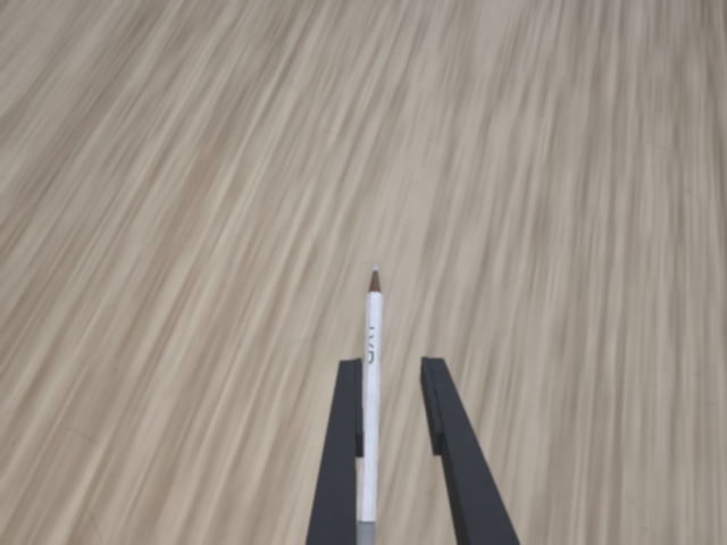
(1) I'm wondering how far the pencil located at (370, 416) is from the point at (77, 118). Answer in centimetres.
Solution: 22.9
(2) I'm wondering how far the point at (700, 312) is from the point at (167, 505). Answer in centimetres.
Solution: 27.5
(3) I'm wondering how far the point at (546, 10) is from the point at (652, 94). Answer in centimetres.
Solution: 9.3
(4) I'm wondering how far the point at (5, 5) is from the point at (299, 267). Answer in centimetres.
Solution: 25.6
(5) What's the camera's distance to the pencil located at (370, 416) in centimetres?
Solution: 21.0
